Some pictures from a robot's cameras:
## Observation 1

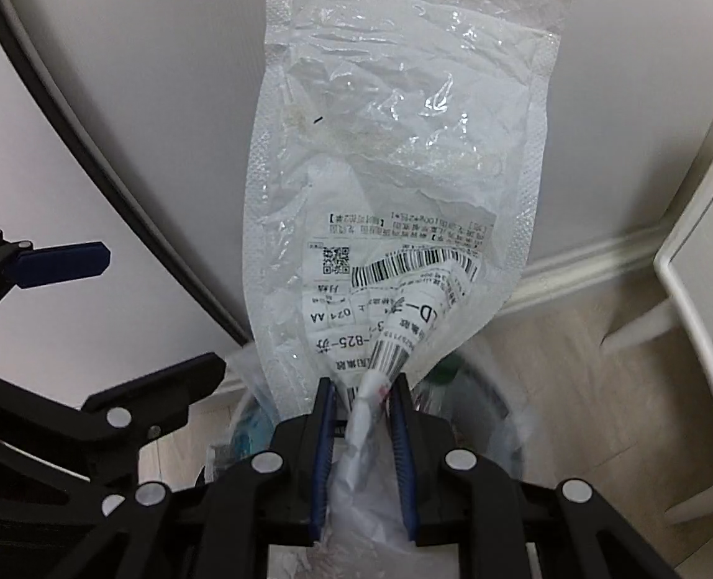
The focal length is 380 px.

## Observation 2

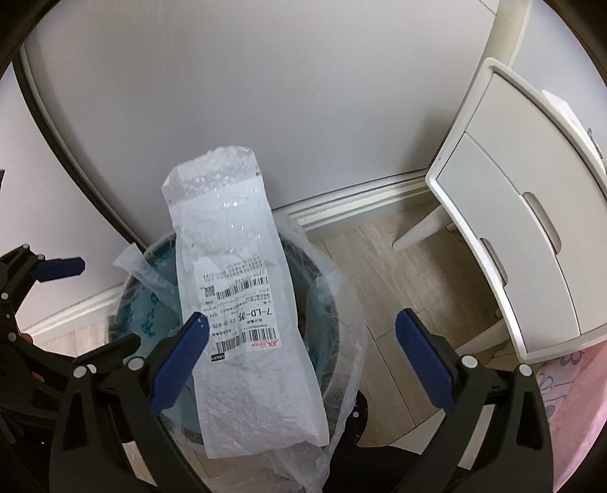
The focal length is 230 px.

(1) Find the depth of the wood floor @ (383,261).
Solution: 58.4 centimetres
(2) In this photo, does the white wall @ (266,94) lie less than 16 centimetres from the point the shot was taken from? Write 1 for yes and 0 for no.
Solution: 0
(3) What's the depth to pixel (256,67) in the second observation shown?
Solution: 22.1 centimetres
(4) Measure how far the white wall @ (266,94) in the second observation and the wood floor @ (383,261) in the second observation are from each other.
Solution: 47.9 centimetres
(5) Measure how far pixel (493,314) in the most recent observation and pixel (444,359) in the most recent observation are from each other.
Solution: 73.0 centimetres
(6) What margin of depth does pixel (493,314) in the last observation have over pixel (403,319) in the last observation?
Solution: 42.4 centimetres
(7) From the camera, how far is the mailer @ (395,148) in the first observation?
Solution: 11.9 centimetres
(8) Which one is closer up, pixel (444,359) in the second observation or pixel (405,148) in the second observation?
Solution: pixel (444,359) in the second observation
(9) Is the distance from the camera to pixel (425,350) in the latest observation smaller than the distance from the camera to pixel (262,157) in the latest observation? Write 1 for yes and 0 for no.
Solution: 1
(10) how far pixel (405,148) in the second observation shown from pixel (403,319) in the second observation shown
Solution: 52.1 centimetres
